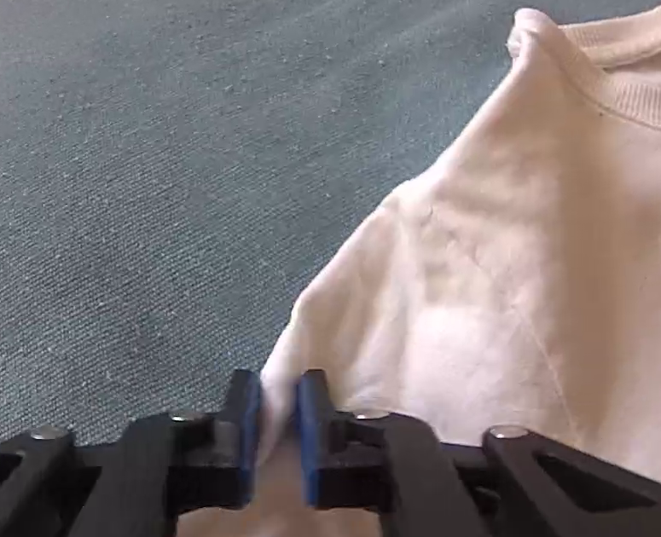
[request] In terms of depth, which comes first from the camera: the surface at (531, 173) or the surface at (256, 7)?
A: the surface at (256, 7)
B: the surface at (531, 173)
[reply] B
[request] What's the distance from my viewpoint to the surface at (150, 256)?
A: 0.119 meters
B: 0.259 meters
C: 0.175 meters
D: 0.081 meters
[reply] C
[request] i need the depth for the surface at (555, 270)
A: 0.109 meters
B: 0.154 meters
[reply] B
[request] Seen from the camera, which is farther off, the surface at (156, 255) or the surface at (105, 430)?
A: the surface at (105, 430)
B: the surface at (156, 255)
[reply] B
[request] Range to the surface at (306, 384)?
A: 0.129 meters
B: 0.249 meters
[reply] A
